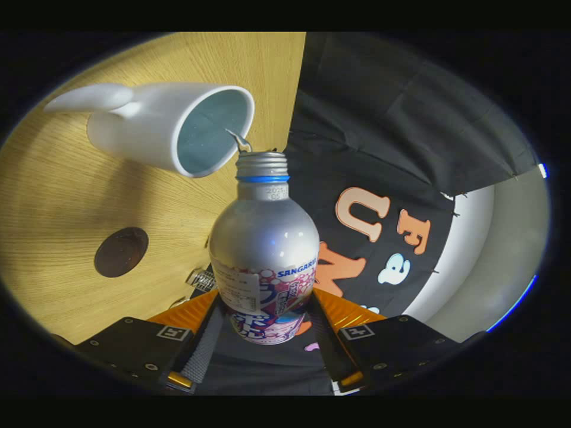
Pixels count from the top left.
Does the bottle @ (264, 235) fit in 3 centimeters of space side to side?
no
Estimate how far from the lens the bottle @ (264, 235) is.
9.3 centimeters
